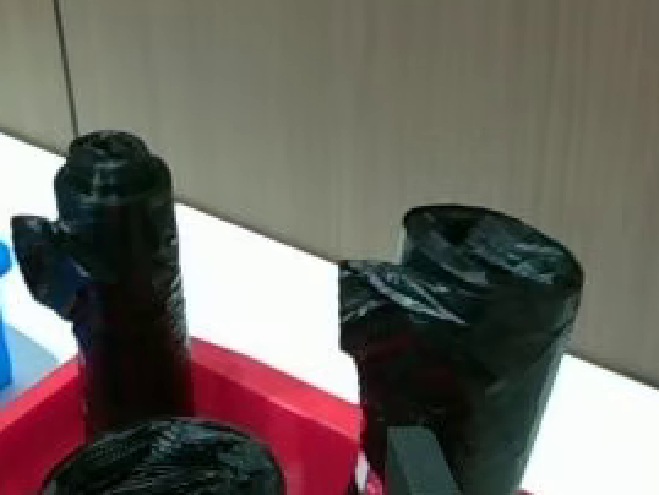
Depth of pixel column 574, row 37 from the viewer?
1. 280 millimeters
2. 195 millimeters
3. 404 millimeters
3
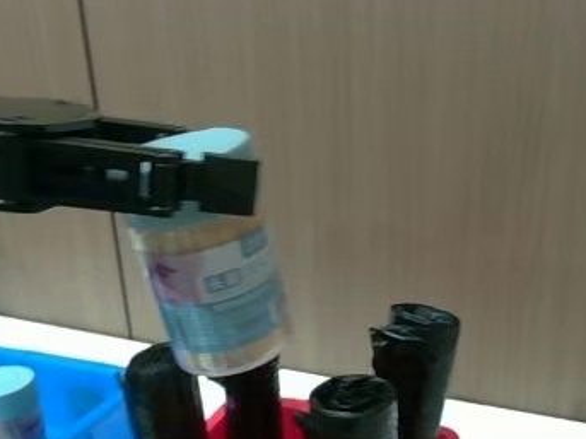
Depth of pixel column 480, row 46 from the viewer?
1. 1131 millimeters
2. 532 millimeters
2
